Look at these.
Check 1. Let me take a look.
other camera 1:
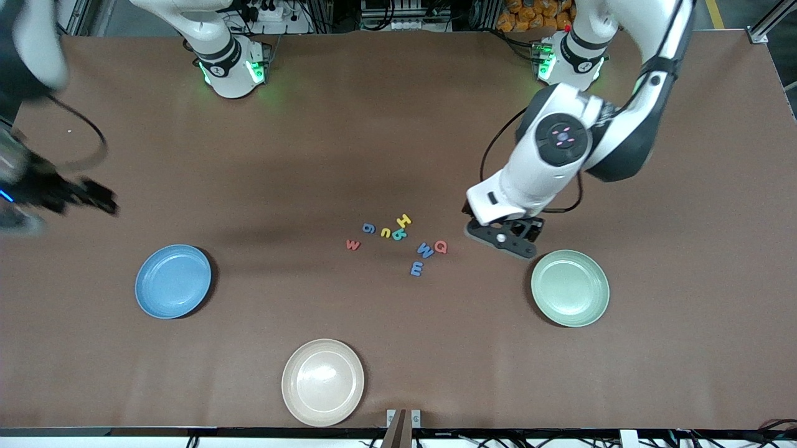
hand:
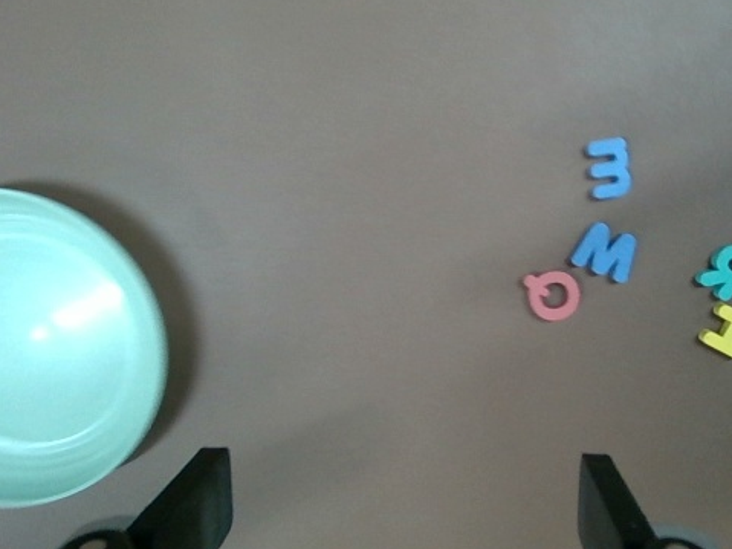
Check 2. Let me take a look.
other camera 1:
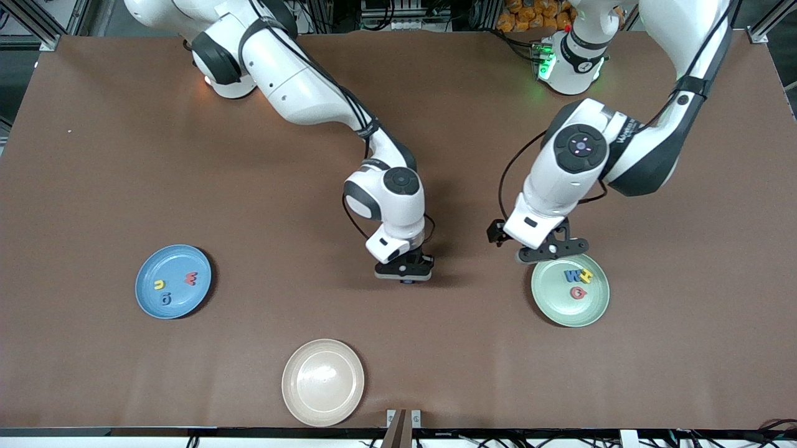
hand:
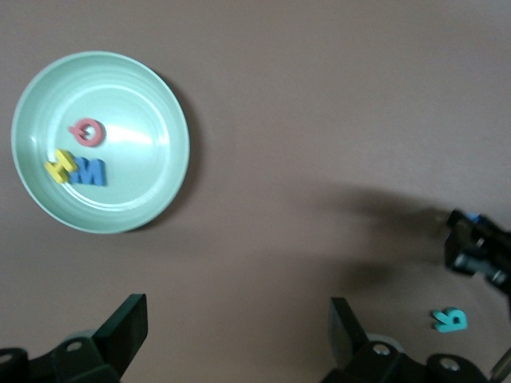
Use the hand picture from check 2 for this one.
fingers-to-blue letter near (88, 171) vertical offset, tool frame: 72 millimeters up.
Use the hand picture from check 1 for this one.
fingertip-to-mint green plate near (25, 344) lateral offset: 259 millimeters to the left.
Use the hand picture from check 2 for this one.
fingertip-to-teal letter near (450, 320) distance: 328 millimeters.
